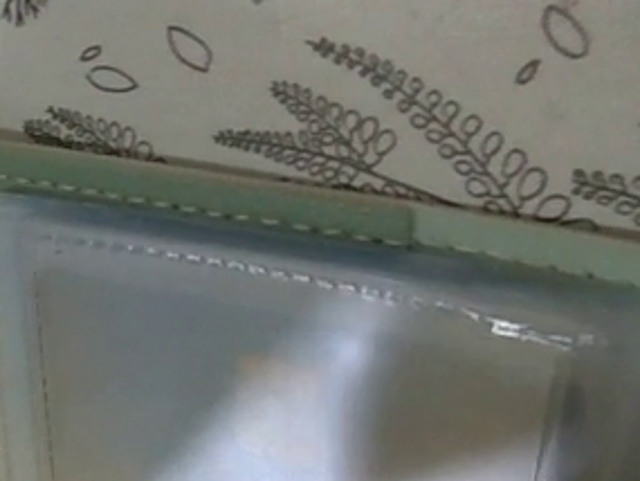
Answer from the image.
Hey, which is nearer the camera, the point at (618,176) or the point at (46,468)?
The point at (618,176).
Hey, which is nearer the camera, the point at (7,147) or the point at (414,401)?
The point at (414,401).
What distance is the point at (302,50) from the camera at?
8.2 cm.
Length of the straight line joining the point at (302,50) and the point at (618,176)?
2.9 cm.
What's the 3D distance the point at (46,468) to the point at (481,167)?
6.0 cm.
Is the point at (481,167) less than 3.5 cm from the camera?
No.
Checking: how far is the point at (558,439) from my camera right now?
7.5 cm.
